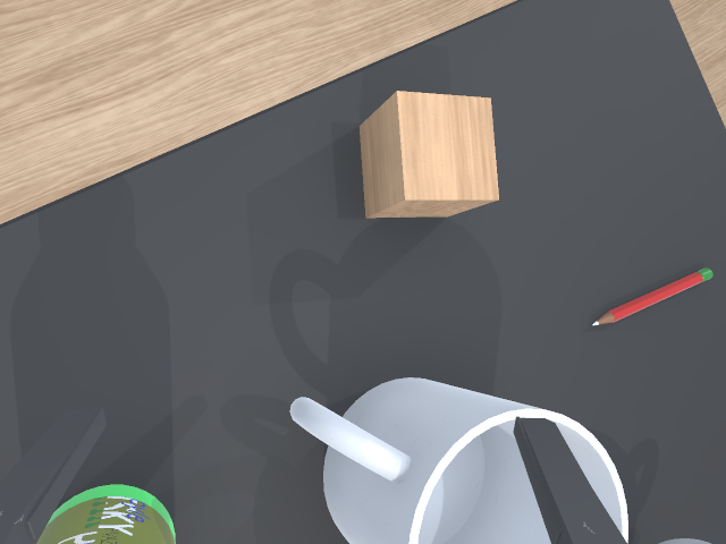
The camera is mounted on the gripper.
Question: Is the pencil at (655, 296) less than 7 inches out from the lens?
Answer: No.

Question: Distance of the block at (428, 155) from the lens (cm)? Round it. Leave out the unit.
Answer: 23

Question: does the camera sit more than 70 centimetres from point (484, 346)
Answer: No.

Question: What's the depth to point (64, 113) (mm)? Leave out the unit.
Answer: 1065

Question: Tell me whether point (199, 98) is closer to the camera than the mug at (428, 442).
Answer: No.

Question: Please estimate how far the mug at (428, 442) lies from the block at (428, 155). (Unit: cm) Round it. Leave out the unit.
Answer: 12

